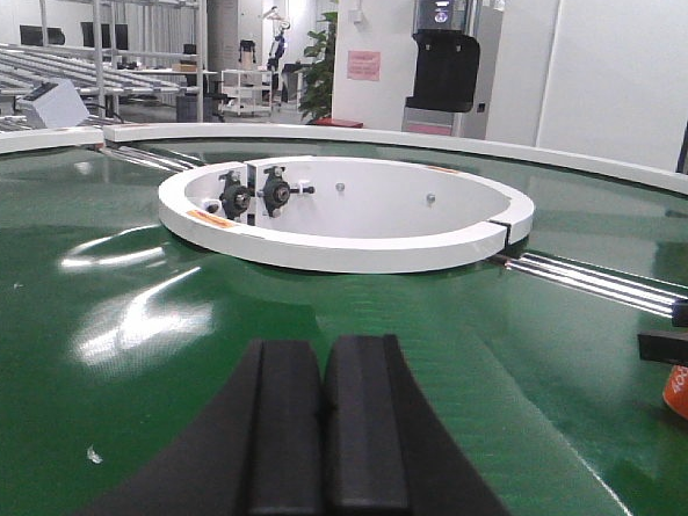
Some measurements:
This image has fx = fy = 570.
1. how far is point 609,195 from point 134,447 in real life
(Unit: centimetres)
110.9 centimetres
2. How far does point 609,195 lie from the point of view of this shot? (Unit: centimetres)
I'd say 120.3 centimetres.
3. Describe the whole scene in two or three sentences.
A shiny green surface fills the foreground, with a large white ring-shaped structure standing on it and dark gripper fingers at the bottom edge. Metal rails run beside the ring, and part of an orange object shows at the right edge. Behind it is a bright indoor workspace with white walls, metal racks, desks and a green plant.
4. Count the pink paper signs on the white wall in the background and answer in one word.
One
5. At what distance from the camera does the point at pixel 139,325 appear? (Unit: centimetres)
That's 51.4 centimetres.
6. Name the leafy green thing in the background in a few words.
A potted plant
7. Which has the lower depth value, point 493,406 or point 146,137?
Point 493,406 is nearer.
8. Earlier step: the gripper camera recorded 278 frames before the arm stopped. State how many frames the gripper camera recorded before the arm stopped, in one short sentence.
The gripper camera recorded 278 frames.
